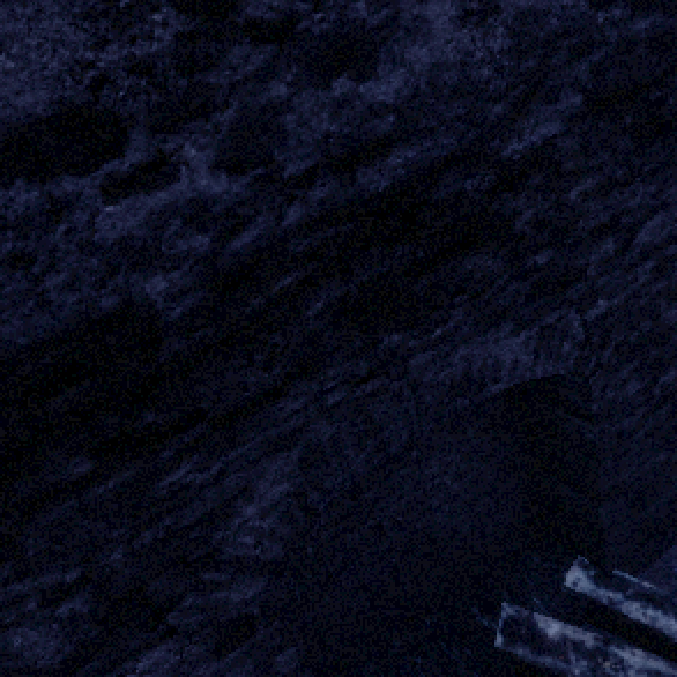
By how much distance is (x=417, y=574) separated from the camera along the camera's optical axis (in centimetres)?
347

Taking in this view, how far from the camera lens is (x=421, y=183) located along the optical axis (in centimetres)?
219

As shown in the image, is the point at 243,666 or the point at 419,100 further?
the point at 243,666

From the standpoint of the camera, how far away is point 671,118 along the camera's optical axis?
2738mm

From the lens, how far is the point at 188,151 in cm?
173

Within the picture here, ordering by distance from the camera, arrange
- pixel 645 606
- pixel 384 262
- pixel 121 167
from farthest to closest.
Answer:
1. pixel 645 606
2. pixel 384 262
3. pixel 121 167

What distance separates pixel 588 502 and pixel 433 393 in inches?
50.5

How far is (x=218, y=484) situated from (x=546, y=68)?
162cm

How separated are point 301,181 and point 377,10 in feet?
1.64

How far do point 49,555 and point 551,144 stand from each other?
6.35ft

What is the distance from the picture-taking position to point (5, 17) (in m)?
1.39

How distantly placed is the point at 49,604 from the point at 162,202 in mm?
1100

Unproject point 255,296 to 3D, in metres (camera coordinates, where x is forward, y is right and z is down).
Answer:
(2.00, -0.23, -0.13)

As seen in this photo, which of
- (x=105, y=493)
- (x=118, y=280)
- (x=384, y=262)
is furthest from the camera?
(x=384, y=262)

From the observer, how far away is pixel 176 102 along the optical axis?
1.67m

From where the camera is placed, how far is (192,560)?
2220 millimetres

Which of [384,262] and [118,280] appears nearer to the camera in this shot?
[118,280]

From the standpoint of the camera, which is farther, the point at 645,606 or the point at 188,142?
the point at 645,606

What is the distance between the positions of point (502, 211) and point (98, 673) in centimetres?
182

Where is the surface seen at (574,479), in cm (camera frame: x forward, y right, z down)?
(346, 100, 58)

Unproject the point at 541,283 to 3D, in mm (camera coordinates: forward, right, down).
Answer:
(2654, 696, -215)

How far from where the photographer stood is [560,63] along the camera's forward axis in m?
2.32

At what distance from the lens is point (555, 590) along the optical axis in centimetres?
363
